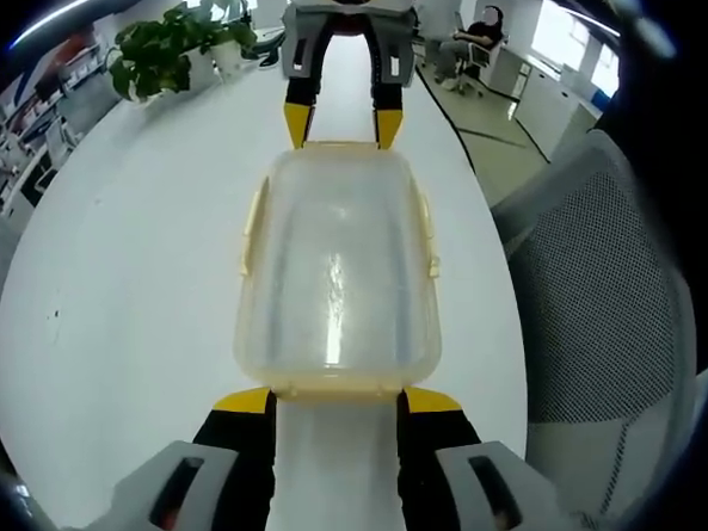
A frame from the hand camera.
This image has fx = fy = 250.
> Guess how far point (505,291) is from the lens.
About 219 millimeters from the camera.
> Let me know the depth of point (430,76).
2343 millimeters from the camera.
> How far back from the lens is point (268,73)?
Somewhere near 455 millimeters.
